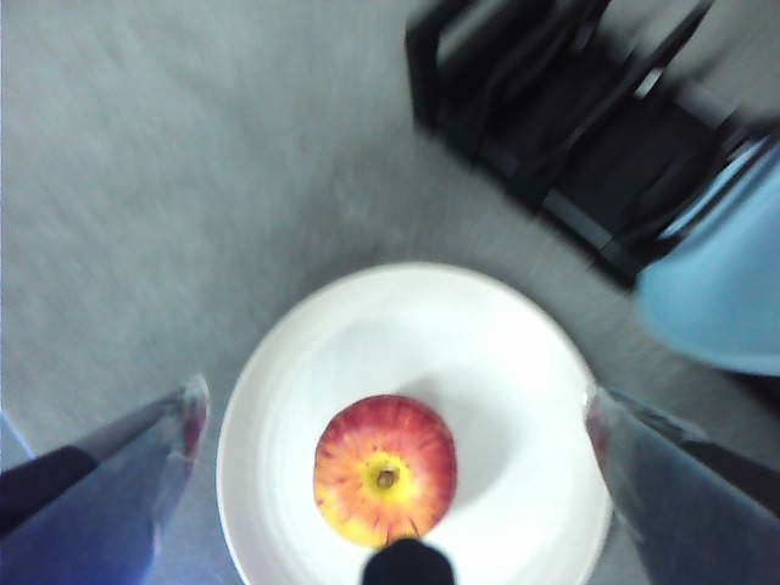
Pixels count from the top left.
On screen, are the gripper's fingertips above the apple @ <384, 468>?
Yes.
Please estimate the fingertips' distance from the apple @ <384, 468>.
11.3 cm.
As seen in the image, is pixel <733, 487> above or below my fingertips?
Below.
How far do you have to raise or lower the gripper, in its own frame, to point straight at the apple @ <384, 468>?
Down by 8.4 cm.
